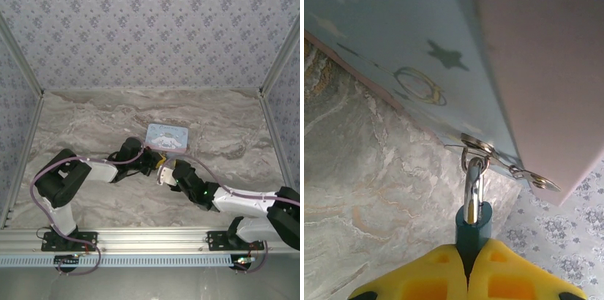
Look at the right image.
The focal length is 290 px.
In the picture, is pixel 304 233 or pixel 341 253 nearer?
pixel 304 233

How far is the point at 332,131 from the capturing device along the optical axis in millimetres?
100

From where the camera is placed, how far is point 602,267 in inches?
22.54

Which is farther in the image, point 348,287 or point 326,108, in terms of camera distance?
point 348,287

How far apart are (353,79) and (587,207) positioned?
0.606 metres

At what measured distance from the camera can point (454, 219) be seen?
27.1 centimetres

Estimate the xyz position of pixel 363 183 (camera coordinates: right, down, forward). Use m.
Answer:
(-0.040, 0.015, 0.128)

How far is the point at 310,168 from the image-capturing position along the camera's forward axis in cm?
9.9

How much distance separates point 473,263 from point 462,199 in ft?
0.609

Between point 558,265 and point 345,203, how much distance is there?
0.597 metres

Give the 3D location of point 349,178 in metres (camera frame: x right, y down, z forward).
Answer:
(-0.043, 0.011, 0.118)

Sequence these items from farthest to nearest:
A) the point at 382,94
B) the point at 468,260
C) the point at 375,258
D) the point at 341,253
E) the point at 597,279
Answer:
the point at 597,279
the point at 375,258
the point at 341,253
the point at 382,94
the point at 468,260

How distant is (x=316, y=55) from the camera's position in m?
0.083

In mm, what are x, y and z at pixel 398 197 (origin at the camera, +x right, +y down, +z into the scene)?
(-31, 26, 159)

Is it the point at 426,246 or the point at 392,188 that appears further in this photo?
the point at 426,246

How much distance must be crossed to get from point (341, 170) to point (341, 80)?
0.036 metres

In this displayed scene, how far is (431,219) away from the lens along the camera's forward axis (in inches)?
8.57

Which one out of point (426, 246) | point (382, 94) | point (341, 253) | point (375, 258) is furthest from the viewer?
point (426, 246)

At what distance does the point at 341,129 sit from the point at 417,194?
0.281 ft

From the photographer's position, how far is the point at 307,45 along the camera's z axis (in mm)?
80

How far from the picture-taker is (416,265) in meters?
0.076

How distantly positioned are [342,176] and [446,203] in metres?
0.126

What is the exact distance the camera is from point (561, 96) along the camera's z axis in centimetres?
4.4
